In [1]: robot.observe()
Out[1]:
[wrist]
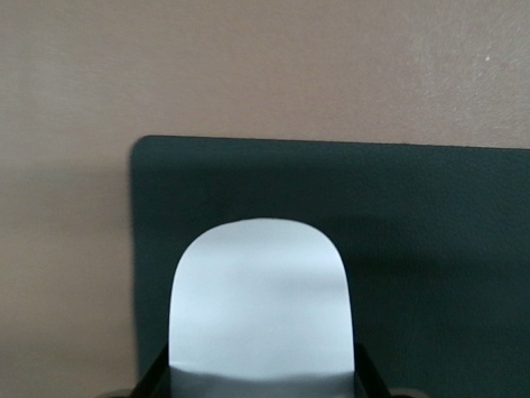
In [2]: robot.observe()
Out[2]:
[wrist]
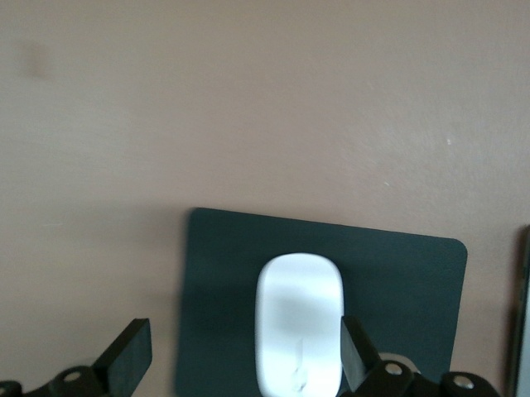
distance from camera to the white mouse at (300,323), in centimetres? 23.5
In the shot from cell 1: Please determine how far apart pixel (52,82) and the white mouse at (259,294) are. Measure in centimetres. 13.5
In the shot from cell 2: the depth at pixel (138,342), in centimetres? 13.6
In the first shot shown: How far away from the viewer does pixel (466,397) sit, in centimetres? 18.2
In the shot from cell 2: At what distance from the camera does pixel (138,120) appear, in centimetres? 25.4
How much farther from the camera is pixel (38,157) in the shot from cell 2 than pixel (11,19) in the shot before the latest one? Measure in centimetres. 7.3
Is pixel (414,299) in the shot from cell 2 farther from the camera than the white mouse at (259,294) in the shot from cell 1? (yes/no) Yes.
